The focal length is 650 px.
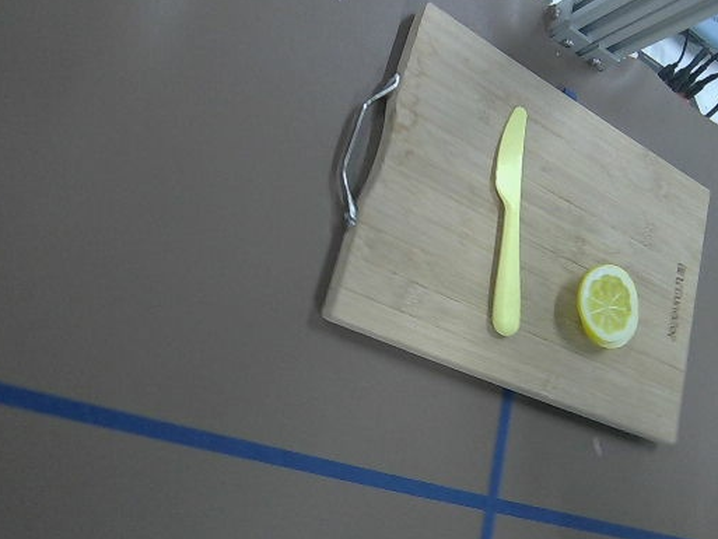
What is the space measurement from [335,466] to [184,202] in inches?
7.46

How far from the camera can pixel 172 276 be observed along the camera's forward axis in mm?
385

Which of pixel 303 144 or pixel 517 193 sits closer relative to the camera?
pixel 303 144

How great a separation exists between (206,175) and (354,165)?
0.101 metres

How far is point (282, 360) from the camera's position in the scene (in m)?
0.409

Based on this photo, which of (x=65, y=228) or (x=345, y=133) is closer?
(x=65, y=228)

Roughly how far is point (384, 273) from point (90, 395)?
18.9 cm

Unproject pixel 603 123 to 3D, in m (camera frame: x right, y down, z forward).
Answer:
(0.208, -0.123, 0.541)

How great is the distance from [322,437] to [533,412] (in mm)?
174

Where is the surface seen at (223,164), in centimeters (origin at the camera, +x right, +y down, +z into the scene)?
(-8.4, -6.5, 40.5)

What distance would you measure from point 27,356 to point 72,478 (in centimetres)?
6.8

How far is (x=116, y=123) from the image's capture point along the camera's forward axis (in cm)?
37.9

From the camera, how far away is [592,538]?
50.6cm

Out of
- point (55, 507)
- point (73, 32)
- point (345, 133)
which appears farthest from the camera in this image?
point (345, 133)

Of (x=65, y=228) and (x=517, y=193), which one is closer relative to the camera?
(x=65, y=228)

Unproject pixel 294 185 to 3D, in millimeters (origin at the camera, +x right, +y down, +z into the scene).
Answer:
(-42, -55, 425)

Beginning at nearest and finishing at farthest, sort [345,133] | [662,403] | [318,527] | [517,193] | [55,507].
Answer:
[55,507], [318,527], [345,133], [517,193], [662,403]

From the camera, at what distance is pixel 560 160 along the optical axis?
514 mm

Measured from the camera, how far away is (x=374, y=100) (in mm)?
450

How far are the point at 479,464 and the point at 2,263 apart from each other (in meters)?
0.329

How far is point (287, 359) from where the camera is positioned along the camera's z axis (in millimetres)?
411

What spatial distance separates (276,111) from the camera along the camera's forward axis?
16.70 inches

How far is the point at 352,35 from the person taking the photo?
17.91 inches
